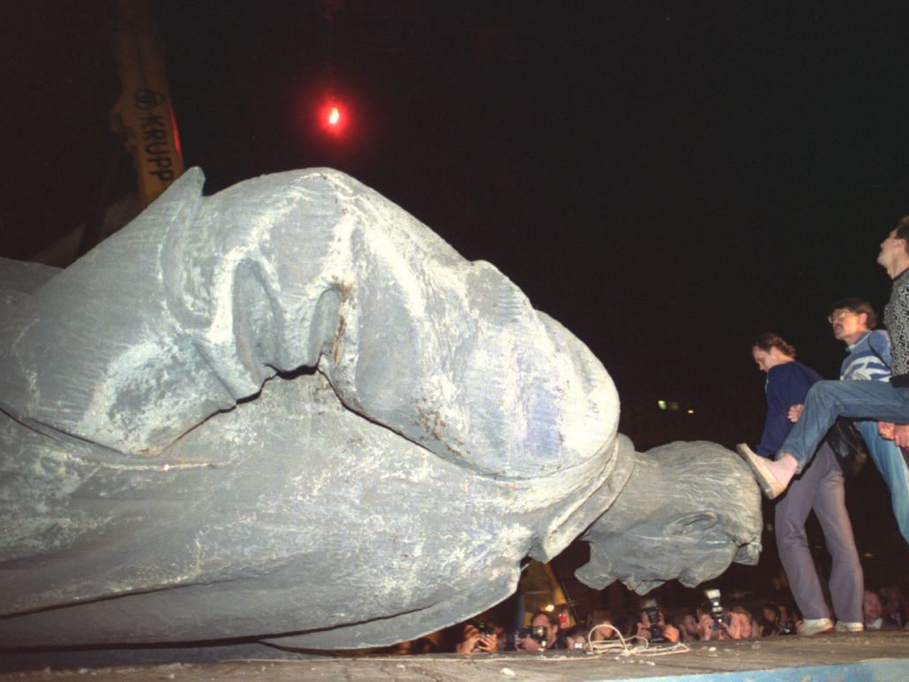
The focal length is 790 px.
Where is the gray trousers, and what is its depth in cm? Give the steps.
Position in the image: (837, 541)
Edges: (818, 448), (828, 617)
Apparent span = sqrt((828 - 818)^2 + (617 - 448)^2) = 169 px
Real span: about 82.0 cm
Depth = focal length * real span / apparent span = 790 * 82.0 / 169 = 383.3 cm
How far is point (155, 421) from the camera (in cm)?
189.2
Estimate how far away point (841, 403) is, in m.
3.540
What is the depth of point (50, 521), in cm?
190.3
